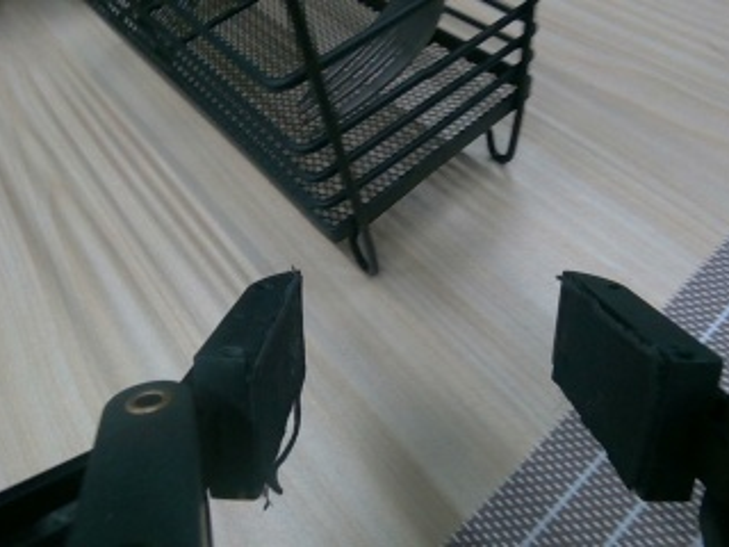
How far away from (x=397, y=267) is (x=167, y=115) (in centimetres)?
13.0

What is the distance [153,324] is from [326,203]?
7.9 cm

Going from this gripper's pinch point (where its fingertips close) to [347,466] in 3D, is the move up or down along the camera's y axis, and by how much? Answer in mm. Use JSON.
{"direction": "down", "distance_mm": 44}

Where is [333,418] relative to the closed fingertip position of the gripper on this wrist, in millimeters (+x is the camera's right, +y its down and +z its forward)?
(-22, 34, 26)

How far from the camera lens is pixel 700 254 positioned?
0.469ft

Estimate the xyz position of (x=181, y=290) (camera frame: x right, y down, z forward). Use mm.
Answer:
(-61, 6, 168)

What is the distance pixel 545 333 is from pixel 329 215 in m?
0.07

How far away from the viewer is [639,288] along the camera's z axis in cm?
14.1

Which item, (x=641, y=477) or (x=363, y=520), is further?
(x=363, y=520)

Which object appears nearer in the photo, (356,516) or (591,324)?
(591,324)

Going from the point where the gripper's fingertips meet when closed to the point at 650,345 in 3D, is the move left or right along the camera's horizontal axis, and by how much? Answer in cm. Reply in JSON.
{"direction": "right", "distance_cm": 2.7}

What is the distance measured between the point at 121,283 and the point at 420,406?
0.11 meters

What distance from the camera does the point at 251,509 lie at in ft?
0.42

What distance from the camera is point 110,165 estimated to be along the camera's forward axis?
206 millimetres

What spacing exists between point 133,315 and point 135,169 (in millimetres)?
68

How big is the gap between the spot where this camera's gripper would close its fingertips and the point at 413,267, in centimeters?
4.6

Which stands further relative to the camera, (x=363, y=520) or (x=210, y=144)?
(x=210, y=144)

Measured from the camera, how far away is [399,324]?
5.85 inches

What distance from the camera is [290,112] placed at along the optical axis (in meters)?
0.20

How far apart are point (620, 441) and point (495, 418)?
57 mm

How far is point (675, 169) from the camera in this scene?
0.524 feet

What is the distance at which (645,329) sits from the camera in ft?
0.24

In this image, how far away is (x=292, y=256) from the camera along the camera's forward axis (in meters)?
0.17

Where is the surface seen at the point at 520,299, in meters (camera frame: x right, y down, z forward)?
(0.047, 0.008, 0.146)

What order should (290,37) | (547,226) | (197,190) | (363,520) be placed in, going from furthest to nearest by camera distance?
(290,37)
(197,190)
(547,226)
(363,520)

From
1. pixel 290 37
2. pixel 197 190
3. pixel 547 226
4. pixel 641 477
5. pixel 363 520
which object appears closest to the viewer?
pixel 641 477

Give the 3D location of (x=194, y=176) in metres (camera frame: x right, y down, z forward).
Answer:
(-0.065, -0.038, 0.194)
